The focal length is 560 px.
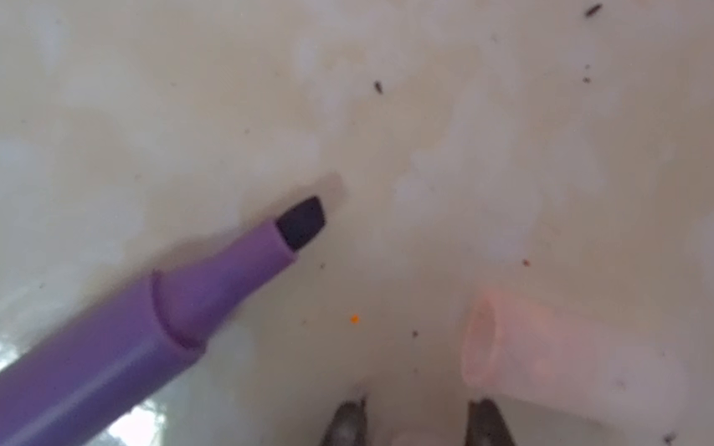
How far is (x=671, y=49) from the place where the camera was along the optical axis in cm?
9.7

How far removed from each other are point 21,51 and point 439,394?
0.09 m

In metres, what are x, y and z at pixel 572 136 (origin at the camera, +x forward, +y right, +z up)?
(0.099, 0.040, 0.015)

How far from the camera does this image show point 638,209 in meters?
0.10

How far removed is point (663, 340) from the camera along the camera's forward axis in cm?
10.7

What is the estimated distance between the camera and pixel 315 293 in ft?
0.33

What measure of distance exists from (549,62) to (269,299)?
0.06 meters

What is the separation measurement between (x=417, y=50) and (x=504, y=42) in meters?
0.02

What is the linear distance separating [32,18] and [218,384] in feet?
0.21

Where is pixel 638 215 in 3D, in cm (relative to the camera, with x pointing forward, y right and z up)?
(10.3, 5.4, 0.1)

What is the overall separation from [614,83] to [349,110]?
5.0cm

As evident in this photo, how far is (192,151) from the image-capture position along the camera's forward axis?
9.6 cm

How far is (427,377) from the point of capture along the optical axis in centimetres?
10.6

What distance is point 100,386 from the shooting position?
91 millimetres

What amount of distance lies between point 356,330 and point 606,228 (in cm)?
4.9

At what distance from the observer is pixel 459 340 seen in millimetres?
105

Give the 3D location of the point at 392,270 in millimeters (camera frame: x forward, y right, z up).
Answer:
(102, 7, -7)

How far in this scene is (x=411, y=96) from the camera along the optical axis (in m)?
0.10
